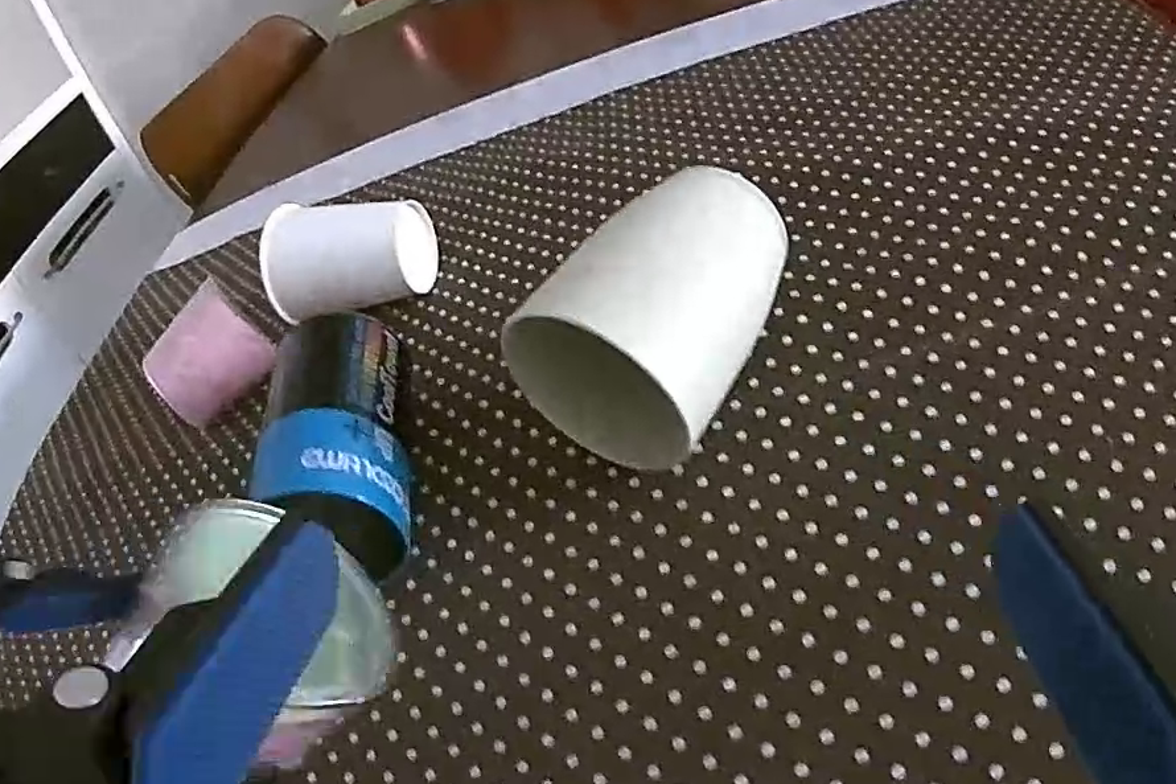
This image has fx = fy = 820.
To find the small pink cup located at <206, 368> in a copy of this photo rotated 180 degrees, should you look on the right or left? Right.
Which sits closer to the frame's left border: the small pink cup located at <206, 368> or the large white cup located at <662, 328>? The small pink cup.
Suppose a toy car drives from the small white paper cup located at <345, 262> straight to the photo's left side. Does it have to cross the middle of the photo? No.
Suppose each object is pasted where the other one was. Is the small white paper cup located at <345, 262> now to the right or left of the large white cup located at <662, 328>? Right.
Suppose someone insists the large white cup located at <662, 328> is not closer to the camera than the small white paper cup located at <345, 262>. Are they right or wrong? Wrong.
